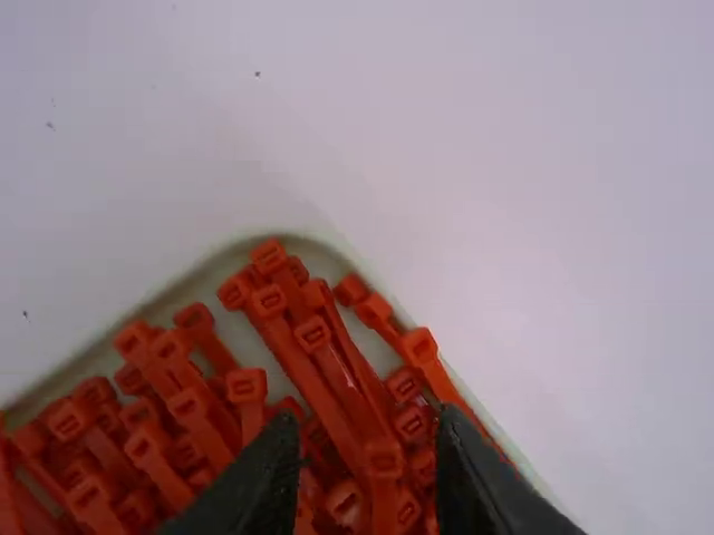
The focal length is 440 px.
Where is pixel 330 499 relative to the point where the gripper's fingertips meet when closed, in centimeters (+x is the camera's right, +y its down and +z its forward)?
(-1.0, 2.5, 1.7)

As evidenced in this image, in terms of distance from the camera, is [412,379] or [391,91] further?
[391,91]

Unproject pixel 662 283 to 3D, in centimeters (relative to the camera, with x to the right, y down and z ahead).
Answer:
(10.1, 0.4, 14.7)

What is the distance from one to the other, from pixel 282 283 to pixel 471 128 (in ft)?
0.28

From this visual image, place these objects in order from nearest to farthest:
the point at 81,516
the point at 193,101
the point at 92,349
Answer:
the point at 81,516, the point at 92,349, the point at 193,101

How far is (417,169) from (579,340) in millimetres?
78

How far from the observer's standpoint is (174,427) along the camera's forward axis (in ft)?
0.38

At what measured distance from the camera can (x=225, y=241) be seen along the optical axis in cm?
14.2

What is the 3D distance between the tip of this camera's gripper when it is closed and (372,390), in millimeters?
31

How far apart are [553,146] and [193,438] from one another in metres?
0.15

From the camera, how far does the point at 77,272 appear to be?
0.14 meters

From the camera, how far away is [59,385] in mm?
123

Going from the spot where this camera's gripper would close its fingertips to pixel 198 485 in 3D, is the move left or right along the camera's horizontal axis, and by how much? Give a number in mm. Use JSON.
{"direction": "left", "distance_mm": 44}

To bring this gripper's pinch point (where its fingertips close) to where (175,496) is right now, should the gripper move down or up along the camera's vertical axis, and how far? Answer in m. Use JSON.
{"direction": "down", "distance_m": 0.022}

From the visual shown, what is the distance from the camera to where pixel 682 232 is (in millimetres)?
151

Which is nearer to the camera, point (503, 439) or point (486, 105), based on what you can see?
point (503, 439)

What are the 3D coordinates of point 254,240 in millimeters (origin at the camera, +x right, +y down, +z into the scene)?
(-33, -9, 130)

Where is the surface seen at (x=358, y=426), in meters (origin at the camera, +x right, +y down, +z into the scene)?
(-0.002, 0.043, 0.121)

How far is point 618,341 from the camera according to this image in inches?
5.61

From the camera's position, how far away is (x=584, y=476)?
0.13 metres

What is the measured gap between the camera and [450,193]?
14.9cm

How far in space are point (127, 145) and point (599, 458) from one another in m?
0.18

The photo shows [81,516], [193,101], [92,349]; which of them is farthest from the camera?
[193,101]

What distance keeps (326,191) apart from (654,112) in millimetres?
124

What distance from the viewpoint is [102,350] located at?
5.04 inches

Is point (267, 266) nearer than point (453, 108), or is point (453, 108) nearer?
point (267, 266)

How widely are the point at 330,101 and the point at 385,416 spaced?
107 millimetres
